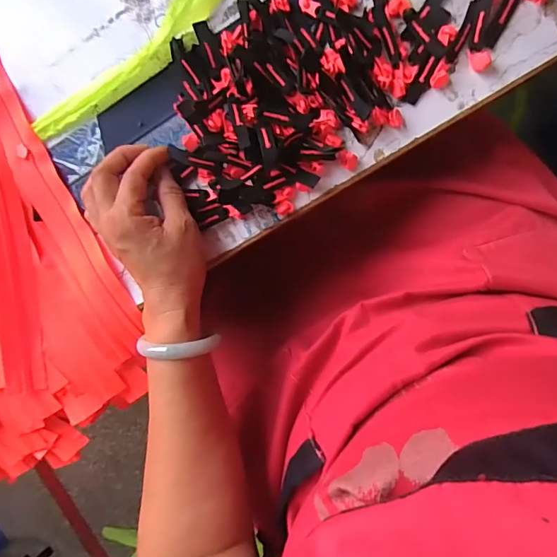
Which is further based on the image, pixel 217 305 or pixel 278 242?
pixel 278 242

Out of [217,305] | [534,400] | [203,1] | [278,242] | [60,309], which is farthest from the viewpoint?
[278,242]

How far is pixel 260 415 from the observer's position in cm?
43.0

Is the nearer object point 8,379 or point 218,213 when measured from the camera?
point 218,213

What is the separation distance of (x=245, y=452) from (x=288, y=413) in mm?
69

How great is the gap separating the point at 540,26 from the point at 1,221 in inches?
18.34

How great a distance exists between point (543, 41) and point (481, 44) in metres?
0.049

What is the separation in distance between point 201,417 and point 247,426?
8.0cm

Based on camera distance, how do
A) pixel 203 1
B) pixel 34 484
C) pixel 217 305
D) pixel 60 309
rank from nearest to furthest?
pixel 203 1 < pixel 60 309 < pixel 217 305 < pixel 34 484

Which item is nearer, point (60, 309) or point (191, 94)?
point (191, 94)

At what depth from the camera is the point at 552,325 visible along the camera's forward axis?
0.300 m

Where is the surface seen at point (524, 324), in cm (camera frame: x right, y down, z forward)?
(18.4, 3.4, 30.6)

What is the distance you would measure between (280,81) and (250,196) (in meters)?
0.093

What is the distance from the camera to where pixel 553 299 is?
32.3cm

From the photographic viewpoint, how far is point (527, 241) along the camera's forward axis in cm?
34.8

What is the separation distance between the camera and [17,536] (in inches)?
54.57

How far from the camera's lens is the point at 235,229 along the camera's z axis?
37.6cm

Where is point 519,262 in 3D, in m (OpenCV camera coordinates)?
(0.202, -0.014, 0.340)

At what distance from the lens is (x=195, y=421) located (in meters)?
0.355

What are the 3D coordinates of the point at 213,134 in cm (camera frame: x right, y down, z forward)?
(-5.4, -12.2, 35.7)

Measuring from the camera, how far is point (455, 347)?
306 millimetres

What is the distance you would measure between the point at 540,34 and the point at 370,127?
14.6 centimetres

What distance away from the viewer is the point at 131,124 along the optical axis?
37.8 cm
